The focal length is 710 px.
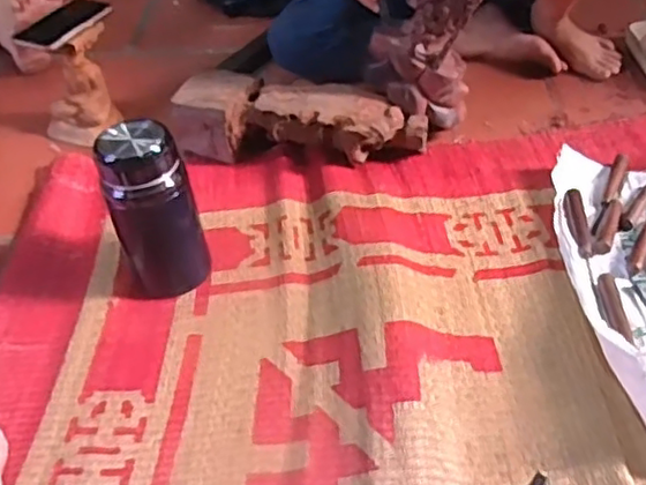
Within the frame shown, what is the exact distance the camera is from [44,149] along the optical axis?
1191 mm

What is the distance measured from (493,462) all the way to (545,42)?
0.764 metres

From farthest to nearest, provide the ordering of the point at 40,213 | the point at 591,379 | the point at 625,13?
1. the point at 625,13
2. the point at 40,213
3. the point at 591,379

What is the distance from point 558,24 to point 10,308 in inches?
37.69

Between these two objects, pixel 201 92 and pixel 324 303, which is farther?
pixel 201 92

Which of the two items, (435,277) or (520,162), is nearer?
(435,277)

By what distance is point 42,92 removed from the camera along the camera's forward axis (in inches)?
51.56

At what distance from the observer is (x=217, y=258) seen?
0.964m

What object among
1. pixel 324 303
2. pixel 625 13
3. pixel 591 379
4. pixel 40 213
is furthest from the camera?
pixel 625 13

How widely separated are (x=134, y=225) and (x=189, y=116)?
26.3 centimetres

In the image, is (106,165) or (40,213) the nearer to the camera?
(106,165)

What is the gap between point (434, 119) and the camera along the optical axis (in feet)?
3.482

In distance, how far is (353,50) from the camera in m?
1.114

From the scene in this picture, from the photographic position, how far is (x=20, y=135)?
1.222m

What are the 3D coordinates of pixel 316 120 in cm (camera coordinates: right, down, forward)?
(-0.7, -17.8, 102.7)

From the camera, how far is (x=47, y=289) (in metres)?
0.934

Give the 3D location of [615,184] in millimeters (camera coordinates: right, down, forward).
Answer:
(417, -83, 968)

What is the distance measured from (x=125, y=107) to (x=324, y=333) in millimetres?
624

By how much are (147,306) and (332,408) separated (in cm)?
28.6

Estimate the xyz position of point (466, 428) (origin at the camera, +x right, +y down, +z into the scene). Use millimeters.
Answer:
(150, 191, 729)

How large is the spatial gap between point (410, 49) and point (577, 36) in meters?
0.387

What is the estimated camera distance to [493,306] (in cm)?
85.2

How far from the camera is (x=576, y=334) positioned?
79.9 cm
